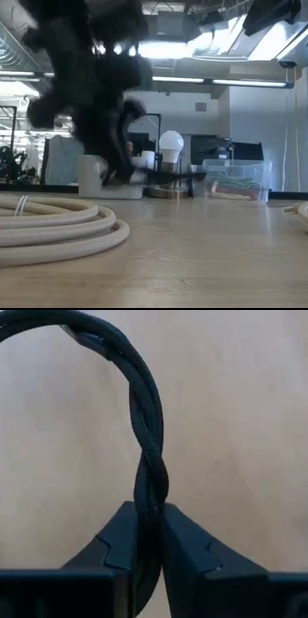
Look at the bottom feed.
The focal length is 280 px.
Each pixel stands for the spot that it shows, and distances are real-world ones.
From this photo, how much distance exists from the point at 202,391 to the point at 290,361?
0.151 feet

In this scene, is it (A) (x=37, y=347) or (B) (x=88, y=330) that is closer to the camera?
(B) (x=88, y=330)

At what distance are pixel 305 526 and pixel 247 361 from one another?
87 mm

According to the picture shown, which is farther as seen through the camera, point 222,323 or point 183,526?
point 222,323

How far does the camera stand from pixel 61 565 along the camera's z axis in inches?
5.71

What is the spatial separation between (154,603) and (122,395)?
11.1 centimetres

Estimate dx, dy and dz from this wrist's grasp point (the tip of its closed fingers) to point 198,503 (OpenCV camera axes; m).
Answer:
(0.026, 0.000, 0.035)

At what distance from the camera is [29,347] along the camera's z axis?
0.535 feet

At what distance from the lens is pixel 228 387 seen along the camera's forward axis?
15.1 cm

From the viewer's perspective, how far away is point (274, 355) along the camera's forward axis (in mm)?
151

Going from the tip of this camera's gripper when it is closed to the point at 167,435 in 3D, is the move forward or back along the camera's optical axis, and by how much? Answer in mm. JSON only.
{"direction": "forward", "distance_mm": 40}

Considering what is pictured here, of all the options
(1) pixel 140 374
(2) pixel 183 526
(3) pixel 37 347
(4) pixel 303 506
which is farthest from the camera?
(3) pixel 37 347

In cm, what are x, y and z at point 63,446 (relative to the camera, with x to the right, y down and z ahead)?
(-5.2, -1.0, 15.3)

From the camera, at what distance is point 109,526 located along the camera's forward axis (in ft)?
0.262

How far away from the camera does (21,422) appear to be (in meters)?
0.157

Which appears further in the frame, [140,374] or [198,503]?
[198,503]

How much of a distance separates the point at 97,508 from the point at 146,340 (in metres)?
0.098

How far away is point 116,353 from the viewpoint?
0.107 meters

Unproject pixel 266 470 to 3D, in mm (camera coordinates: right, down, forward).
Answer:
(55, 3, 144)

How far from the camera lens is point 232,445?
147 millimetres

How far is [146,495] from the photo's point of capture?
10.0cm

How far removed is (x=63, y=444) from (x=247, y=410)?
0.330 ft

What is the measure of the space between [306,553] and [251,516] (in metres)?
0.029

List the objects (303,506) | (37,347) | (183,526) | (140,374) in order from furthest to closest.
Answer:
(37,347) > (303,506) > (140,374) > (183,526)

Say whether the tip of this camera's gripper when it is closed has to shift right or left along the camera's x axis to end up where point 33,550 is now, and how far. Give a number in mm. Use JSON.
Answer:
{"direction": "left", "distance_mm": 64}

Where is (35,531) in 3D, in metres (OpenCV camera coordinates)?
(-0.067, 0.038, 0.148)

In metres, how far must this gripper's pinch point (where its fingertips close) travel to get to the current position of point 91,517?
0.049
